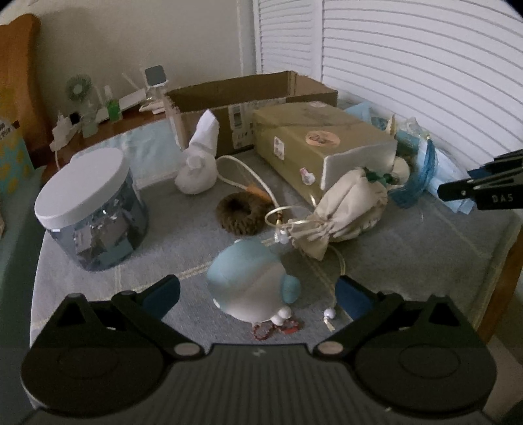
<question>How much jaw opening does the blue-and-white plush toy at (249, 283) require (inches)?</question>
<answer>2.1 inches</answer>
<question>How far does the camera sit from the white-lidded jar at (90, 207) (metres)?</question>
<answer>0.146 metres</answer>
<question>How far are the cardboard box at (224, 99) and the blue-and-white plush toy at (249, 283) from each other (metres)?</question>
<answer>0.339 metres</answer>
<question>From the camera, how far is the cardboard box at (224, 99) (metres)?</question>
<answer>0.367 metres</answer>
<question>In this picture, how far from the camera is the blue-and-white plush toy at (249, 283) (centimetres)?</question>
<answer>12.4 centimetres</answer>
